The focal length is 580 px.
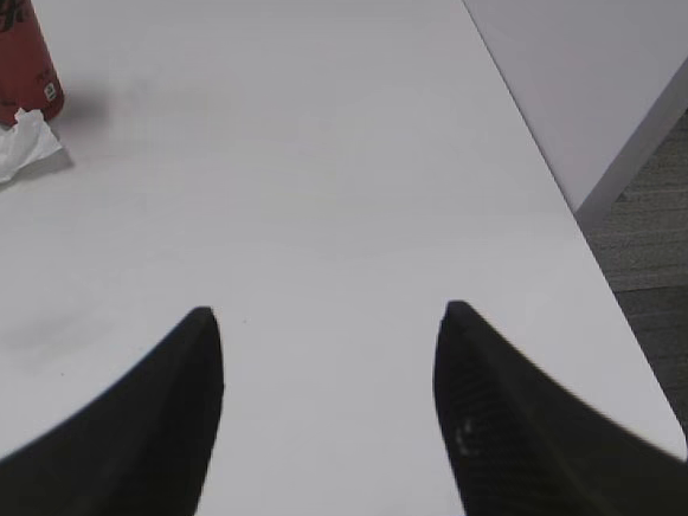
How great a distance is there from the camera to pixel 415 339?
0.340 meters

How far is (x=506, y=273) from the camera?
374 mm

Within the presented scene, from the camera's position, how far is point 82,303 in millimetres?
330

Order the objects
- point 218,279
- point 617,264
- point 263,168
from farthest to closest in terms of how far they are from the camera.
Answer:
1. point 617,264
2. point 263,168
3. point 218,279

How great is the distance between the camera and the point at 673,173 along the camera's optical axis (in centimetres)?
146.6

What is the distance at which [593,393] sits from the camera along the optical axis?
33.6 cm

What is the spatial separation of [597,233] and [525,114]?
96.9 cm

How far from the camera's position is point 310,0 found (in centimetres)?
52.1

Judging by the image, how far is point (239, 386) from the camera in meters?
0.314

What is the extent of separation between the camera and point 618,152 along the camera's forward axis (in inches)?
14.54

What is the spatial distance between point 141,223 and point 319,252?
113mm

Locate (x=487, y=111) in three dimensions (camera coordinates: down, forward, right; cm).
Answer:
(-11.8, 46.4, 11.5)

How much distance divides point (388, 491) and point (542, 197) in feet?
0.768

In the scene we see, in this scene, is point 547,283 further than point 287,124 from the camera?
No

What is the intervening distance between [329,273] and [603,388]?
6.70 inches

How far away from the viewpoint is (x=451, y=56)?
0.501m

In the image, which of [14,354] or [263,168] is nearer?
[14,354]

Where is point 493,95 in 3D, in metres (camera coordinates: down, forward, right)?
(-0.135, 0.477, 0.123)

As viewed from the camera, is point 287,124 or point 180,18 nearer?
point 287,124

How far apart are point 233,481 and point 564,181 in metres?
0.301

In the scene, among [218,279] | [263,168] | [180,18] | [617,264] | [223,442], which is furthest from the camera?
[617,264]

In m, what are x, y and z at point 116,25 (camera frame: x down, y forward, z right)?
(-0.192, 0.472, -0.188)

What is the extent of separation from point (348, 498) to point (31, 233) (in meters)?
0.240
